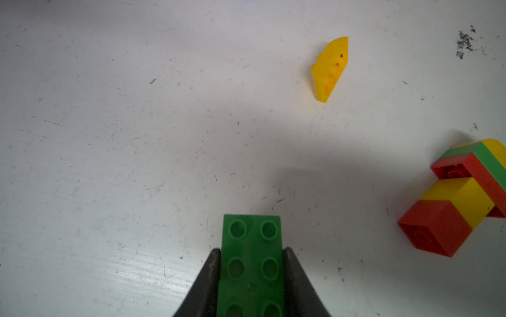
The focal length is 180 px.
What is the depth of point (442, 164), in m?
0.205
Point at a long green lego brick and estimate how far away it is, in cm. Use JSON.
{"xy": [252, 272], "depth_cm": 8.1}
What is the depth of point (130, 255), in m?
0.164
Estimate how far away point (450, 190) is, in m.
0.186
